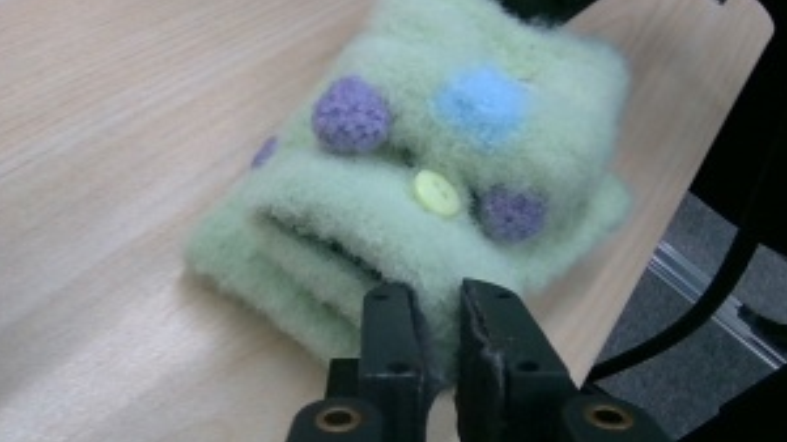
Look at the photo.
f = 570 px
In terms of width, is the small purple bobble located at 351,116 smaller than 1 in?
a) Yes
b) No
Answer:
a)
In the wrist camera's frame, what's the left/right, up/down and forward/back translation from the face mitten located at 427,181 to the small purple bobble located at 351,116?
Answer:
Left: 0.5 in / up: 0.4 in / back: 0.2 in.
